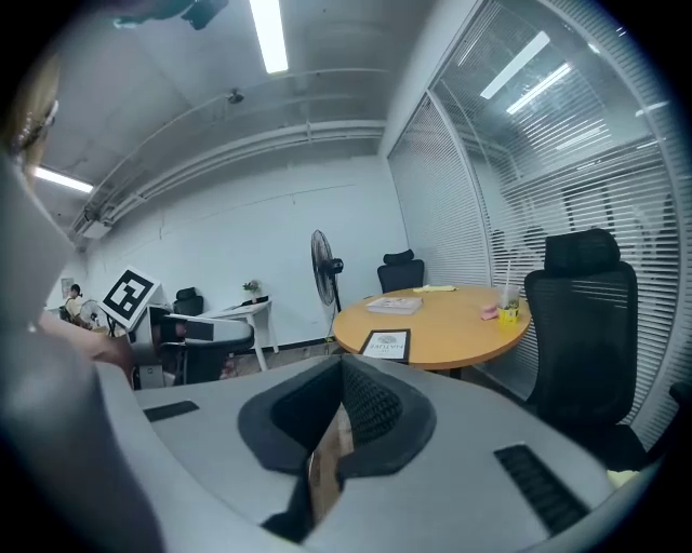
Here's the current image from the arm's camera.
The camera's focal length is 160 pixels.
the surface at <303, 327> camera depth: 2.14 metres
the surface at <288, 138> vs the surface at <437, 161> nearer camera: the surface at <437, 161>
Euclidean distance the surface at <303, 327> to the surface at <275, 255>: 1.05 metres
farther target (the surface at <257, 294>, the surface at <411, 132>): the surface at <257, 294>
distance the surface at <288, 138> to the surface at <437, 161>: 1.77 metres
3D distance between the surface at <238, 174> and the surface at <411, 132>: 2.44 metres
